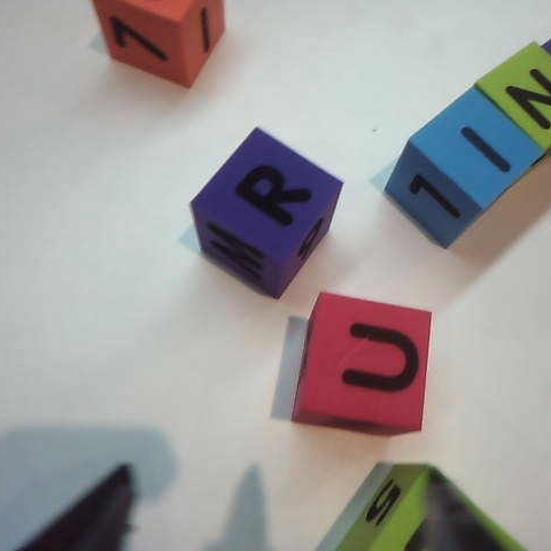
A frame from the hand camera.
L/R offset to the orange block from the tips? No need to be exact. Use a full sentence.
The sideways correction needed to align the end effector with the orange block is 8 cm to the left.

How far forward must the end effector still travel before its fingertips draw even with the orange block? No need to be exact. Use a full sentence.
Measured along the approach axis, the fingertips are short of the orange block by 24 cm.

